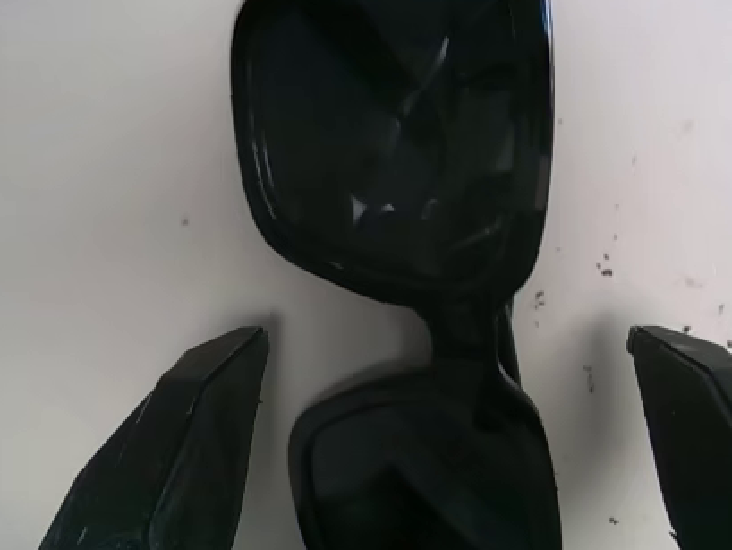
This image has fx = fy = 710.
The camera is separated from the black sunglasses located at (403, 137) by 0.113 m.
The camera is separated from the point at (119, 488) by 0.080 m.
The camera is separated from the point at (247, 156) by 0.122 m.
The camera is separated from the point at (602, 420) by 0.150 m.
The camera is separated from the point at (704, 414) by 0.097 m.
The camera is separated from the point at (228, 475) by 0.102 m.
